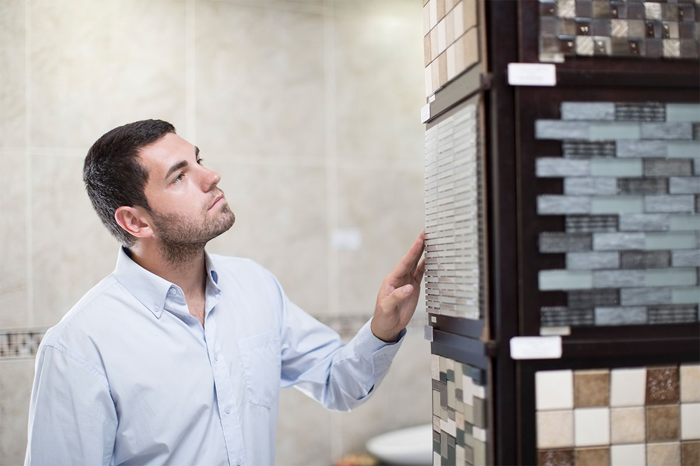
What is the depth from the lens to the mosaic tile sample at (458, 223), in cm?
99.1
